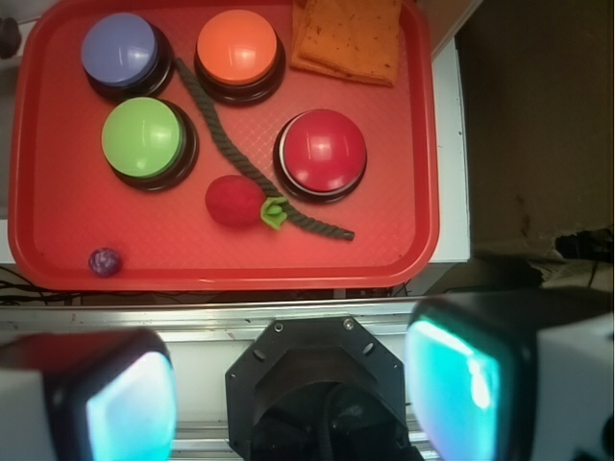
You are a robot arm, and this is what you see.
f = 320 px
1. Less than 55cm from the camera: is that where the little purple ball seen at [105, 260] is? Reply YES or NO.
YES.
2. Determine the distance from the red tray seen at [423, 144] to the purple button seen at [119, 50]. Answer in cm. Number only.
29.2
3. Give the depth of the red tray seen at [423, 144] relative to the camera. Answer in cm. Number only.
30.2
